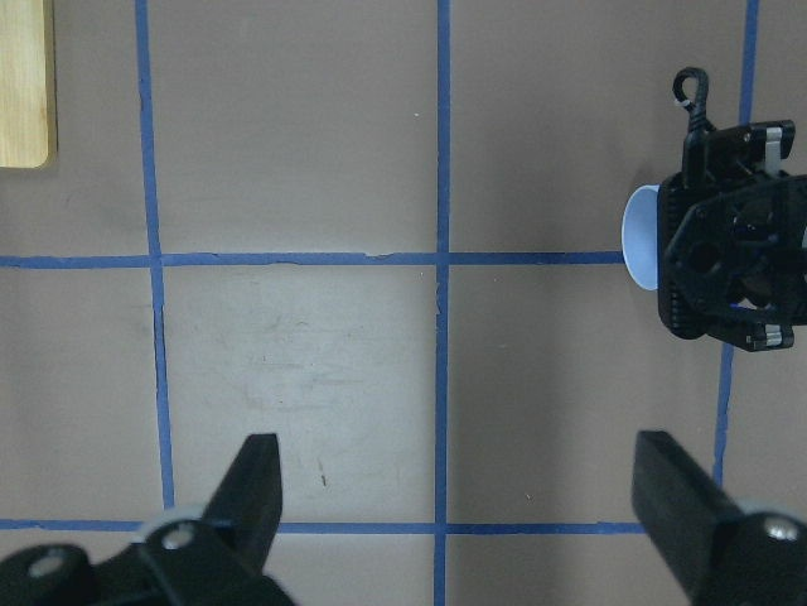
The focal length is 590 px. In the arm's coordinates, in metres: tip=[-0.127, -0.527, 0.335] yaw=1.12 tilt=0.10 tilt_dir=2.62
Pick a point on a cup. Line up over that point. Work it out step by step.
Cup: pixel (639, 240)
Spot straight below the gripper: (434, 302)
Error right in the picture ≈ 0.162 m
Error up in the picture ≈ 0.049 m
Picture right, in the arm's axes = (cos(yaw), sin(yaw)) = (cos(1.12), sin(1.12)) = (0.436, 0.900)
Picture up, in the arm's axes = (-sin(yaw), cos(yaw)) = (-0.900, 0.436)
Move = error right × picture right + error up × picture up = 0.162 × (0.436, 0.900) + 0.049 × (-0.900, 0.436) = (0.027, 0.167) m
Goal = tip + move = (-0.127, -0.527) + (0.027, 0.167) = (-0.100, -0.360) m
Length of the move = √(0.027² + 0.167²) = 0.169 m
Lined up before the move (within 0.02 m)? 0.169 ≥ 0.02, so no
